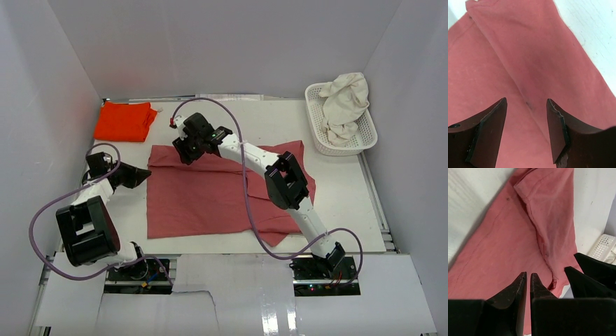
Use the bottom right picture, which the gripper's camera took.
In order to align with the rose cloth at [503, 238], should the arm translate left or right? Left
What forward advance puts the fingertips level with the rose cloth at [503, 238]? Around 63 mm
